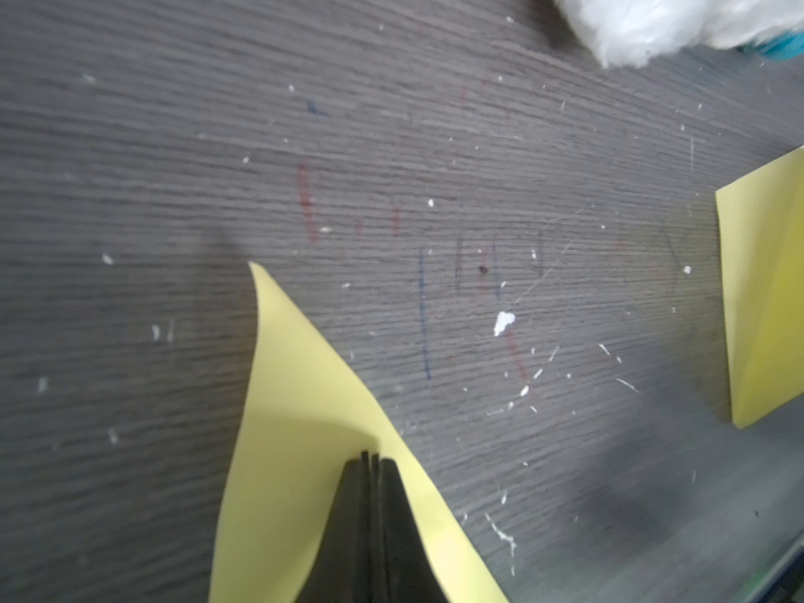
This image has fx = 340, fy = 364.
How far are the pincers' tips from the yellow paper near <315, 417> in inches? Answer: About 0.9in.
